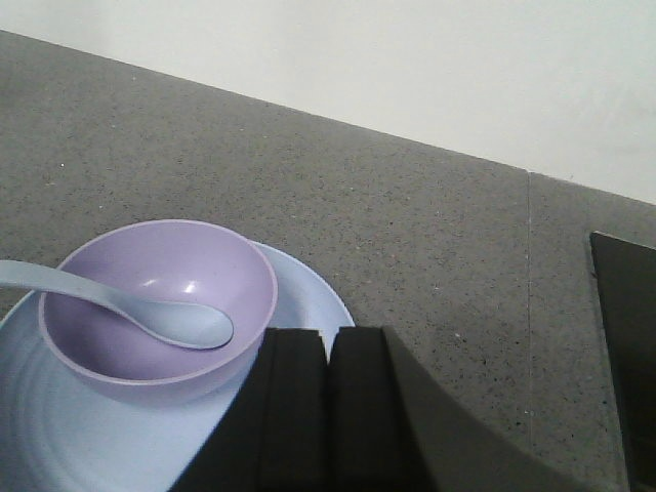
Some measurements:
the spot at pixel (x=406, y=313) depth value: 39.8 centimeters
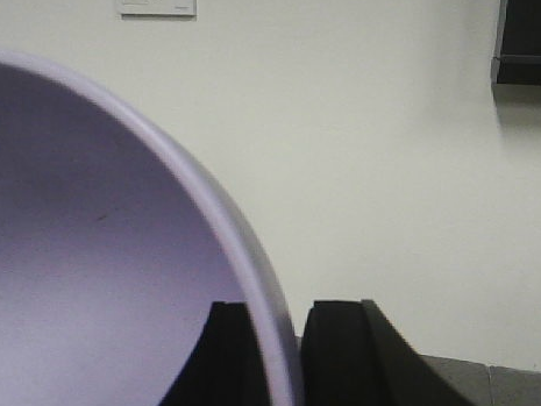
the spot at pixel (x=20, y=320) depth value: 15.9 centimeters
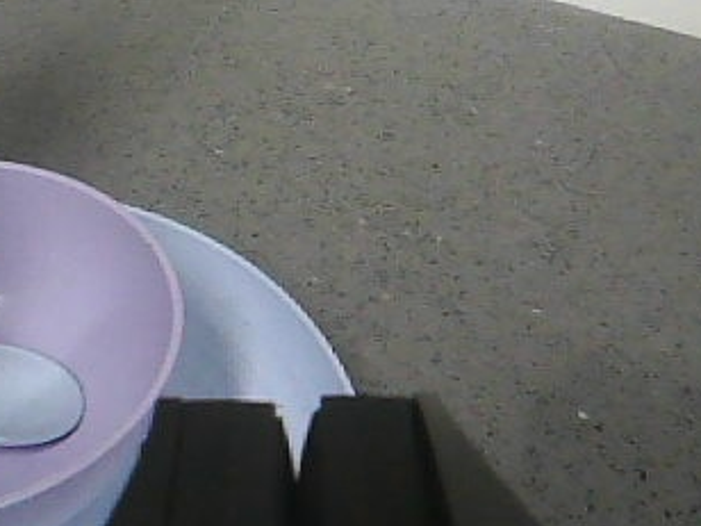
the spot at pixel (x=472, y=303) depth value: 42.8 centimeters
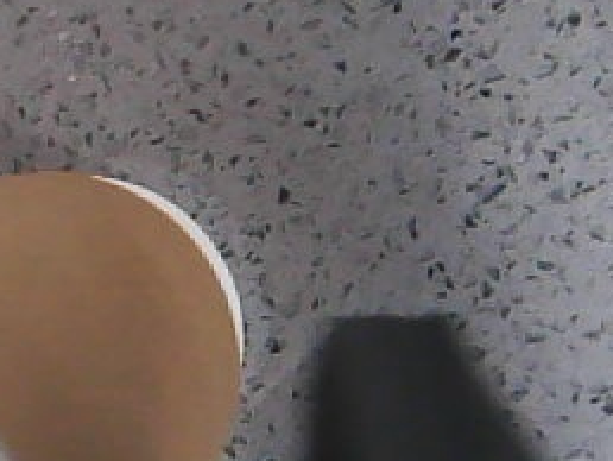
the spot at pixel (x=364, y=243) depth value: 20.9 centimeters
